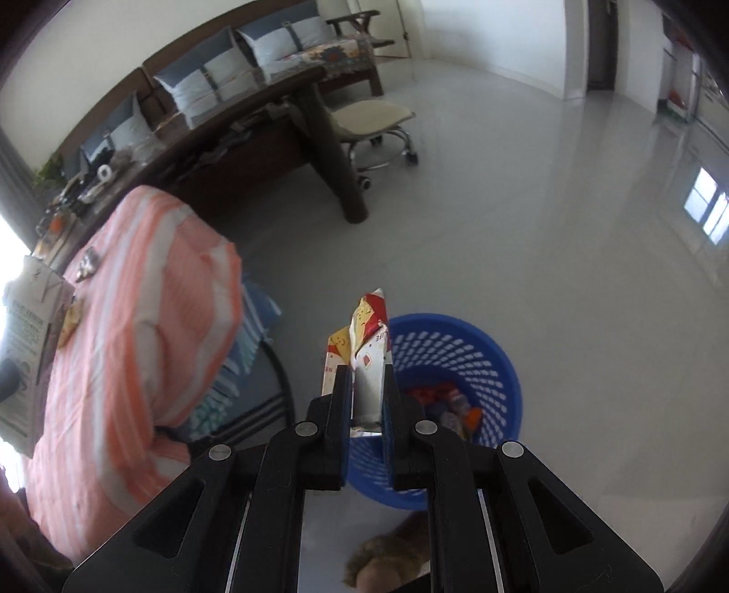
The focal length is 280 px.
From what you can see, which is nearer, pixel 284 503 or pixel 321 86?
pixel 284 503

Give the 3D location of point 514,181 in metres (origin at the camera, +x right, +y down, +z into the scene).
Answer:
(0.519, -0.412, 0.800)

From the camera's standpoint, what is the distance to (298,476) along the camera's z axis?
60mm

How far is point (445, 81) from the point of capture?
139.5 cm

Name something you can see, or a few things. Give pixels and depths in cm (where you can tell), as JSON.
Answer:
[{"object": "blue-striped chair", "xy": [246, 356], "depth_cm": 49.7}, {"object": "wheeled stool", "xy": [374, 123], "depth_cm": 75.2}, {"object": "blue mesh trash basket", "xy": [474, 351]}, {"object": "carton", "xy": [28, 347]}, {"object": "dark wooden table", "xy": [323, 137], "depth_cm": 60.3}]

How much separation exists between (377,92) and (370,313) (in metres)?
1.822

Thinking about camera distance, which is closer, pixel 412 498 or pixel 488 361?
pixel 412 498

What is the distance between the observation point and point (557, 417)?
45.3cm

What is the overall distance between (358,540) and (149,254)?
617 mm

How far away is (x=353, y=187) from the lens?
747 millimetres

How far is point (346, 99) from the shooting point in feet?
4.670

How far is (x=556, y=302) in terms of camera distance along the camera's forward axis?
0.575 metres

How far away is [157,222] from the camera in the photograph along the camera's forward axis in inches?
11.23

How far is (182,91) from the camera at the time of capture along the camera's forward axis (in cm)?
115.6

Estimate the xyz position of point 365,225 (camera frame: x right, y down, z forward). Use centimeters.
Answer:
(0.8, -23.0, 82.6)

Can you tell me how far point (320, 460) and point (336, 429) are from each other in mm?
12

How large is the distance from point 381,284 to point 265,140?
0.619m

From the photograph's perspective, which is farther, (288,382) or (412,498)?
(288,382)
